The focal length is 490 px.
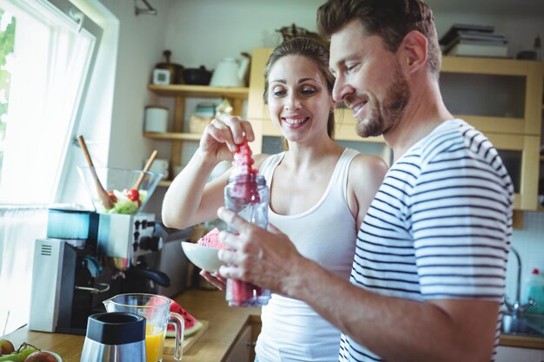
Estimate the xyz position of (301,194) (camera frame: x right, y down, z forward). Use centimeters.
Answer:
(7, 4, 123)

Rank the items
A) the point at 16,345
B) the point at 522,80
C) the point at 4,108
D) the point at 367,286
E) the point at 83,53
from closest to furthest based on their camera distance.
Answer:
the point at 367,286 < the point at 16,345 < the point at 4,108 < the point at 83,53 < the point at 522,80

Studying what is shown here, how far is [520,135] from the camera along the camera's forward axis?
2635mm

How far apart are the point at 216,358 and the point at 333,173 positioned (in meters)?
0.72

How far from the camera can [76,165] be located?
2.31 meters

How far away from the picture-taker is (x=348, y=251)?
1121 millimetres

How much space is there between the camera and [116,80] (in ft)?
7.86

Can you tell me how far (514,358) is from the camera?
7.87ft

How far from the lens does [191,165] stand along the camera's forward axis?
3.92 feet

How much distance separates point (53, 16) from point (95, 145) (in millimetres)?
653

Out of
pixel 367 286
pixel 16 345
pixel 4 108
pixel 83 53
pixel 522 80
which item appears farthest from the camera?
pixel 522 80

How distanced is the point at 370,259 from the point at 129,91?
2.09 metres

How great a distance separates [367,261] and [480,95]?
2237 mm

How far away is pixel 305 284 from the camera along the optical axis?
2.21 feet

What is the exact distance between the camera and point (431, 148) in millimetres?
721

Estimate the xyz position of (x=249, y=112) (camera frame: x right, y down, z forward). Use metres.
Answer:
(-0.12, -0.38, 2.71)

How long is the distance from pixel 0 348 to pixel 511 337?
2.22 m

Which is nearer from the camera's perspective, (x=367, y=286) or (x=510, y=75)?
(x=367, y=286)

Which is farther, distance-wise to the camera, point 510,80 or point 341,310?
point 510,80

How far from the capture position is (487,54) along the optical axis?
269 cm

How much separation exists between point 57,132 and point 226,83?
3.31 feet

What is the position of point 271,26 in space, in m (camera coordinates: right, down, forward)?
(0.00, -0.98, 3.10)

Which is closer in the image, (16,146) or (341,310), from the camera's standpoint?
(341,310)
